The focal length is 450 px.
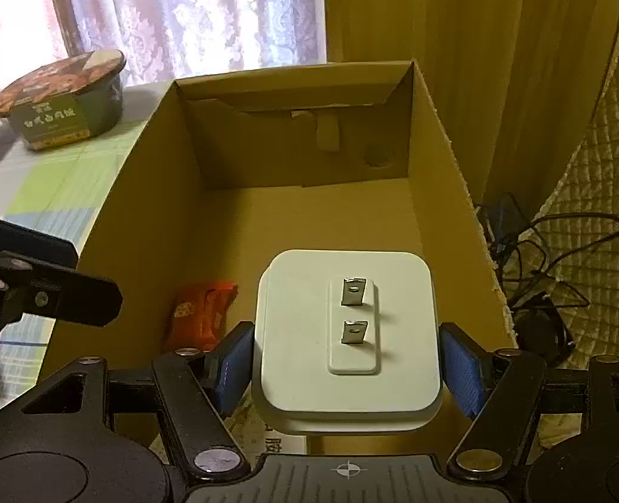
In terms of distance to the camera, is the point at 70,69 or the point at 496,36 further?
the point at 496,36

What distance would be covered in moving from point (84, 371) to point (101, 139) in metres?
0.54

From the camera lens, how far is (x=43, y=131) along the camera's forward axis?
20.24 inches

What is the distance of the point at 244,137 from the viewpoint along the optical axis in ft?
1.30

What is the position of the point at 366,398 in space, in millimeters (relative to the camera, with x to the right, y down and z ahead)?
(15, 39, 114)

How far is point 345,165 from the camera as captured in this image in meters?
0.42

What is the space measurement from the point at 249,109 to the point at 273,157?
2.20 inches

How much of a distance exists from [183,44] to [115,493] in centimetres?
162.3

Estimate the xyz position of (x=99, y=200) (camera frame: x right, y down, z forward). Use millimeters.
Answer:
(-236, -53, 460)

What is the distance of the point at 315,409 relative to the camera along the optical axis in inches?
4.45

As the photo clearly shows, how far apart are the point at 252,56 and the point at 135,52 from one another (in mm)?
434

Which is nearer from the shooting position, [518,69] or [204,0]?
[518,69]

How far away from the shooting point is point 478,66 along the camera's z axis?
0.63 meters

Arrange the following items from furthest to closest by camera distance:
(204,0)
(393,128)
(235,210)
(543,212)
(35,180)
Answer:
(204,0) → (543,212) → (35,180) → (235,210) → (393,128)

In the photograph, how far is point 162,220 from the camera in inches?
13.19

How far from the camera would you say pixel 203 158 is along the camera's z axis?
416 mm

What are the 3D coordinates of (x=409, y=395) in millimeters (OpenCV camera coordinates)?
(27, 39, 115)

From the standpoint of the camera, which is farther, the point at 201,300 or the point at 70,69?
the point at 70,69

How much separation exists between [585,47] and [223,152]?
0.62 metres

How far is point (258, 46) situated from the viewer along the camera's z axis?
1.42m

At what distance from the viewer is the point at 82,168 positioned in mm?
504

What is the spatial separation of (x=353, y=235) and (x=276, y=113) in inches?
5.01

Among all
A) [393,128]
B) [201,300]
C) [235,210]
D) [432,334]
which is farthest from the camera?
[235,210]
